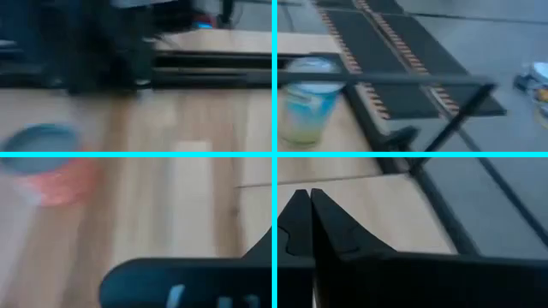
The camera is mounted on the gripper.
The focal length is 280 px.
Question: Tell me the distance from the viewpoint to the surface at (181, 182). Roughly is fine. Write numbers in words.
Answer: Thirty-two centimetres.

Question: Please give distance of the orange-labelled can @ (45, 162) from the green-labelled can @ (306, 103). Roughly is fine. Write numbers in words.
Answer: Twenty-seven centimetres.

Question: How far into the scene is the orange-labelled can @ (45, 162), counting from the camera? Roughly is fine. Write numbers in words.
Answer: Twenty-five centimetres.

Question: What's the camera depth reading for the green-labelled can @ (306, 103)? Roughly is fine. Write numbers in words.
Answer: Thirty-three centimetres.

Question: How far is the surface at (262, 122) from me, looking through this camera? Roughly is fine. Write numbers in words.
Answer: Forty centimetres.

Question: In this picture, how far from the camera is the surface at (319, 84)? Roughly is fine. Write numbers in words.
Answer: Thirty-two centimetres.

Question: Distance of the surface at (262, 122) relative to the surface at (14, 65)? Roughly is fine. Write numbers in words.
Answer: Thirty-four centimetres.

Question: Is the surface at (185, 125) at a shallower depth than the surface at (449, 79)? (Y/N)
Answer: N.

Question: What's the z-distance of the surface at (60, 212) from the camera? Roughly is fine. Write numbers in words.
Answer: Twenty-eight centimetres.

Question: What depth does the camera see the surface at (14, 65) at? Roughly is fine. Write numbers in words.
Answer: Thirty-seven centimetres.

